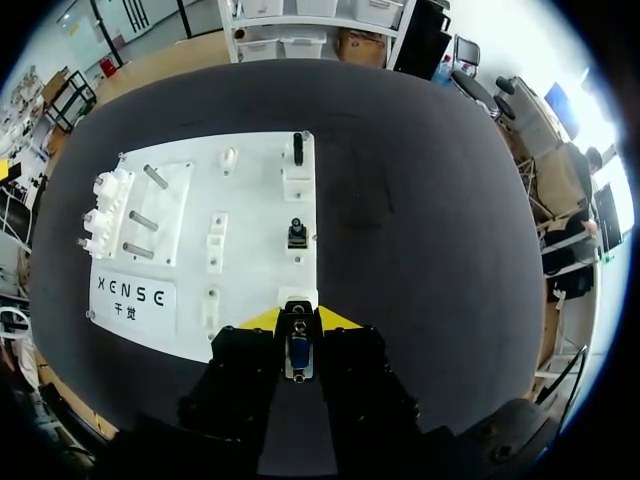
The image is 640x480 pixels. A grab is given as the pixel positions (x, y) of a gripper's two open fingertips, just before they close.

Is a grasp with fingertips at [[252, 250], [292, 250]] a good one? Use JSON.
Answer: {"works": false, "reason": "finger_hits_object"}

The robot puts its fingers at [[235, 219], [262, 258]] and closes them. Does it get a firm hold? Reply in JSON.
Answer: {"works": false, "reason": "misses"}

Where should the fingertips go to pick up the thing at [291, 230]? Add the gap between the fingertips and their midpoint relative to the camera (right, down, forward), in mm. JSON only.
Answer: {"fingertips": [[276, 238], [319, 239]], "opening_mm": 38, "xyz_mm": [-9, 5, 188]}

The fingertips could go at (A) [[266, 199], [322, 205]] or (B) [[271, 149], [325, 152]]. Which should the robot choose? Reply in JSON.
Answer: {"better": "B", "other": "misses"}

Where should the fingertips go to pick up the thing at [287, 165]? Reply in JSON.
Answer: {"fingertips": [[279, 165], [317, 157]]}

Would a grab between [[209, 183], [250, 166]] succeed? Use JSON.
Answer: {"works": false, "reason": "slips"}

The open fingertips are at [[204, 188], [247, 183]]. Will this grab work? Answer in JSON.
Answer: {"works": false, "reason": "misses"}

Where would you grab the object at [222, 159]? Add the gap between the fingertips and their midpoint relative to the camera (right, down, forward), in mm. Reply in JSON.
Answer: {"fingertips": [[214, 162], [245, 159]], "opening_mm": 37, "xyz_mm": [-87, -80, 212]}

